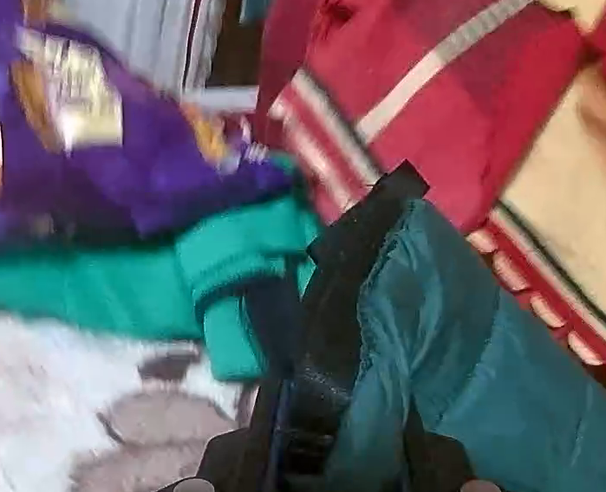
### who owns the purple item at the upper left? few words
Can't tell from the photo.

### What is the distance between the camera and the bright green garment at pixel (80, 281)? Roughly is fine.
25 centimeters

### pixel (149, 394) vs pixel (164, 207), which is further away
Pixel (164, 207)

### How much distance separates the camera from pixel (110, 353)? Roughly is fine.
24 centimeters

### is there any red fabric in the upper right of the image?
Yes, there's red fabric in the upper right.

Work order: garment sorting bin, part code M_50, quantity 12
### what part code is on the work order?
The part code is M_50.

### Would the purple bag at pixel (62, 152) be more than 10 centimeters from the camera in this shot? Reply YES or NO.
YES

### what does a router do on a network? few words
Forwards packets between networks.

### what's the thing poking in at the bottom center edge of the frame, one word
Gripper

